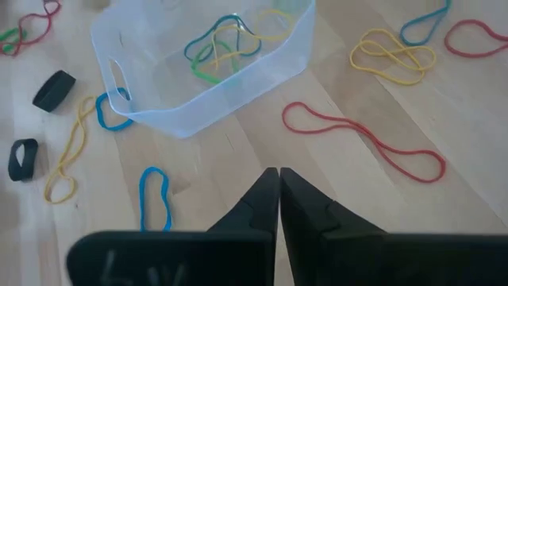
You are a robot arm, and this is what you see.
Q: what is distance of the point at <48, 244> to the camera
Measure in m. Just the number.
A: 0.276
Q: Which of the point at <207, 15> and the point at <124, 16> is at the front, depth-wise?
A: point at <124, 16>
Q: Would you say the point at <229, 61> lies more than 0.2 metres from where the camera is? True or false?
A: True
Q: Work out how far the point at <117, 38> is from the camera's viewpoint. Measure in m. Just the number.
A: 0.277
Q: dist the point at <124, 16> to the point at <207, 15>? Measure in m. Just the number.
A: 0.111
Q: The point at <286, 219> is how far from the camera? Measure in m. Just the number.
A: 0.093
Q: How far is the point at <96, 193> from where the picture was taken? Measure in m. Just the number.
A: 0.284
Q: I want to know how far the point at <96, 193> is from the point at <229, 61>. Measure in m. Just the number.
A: 0.212
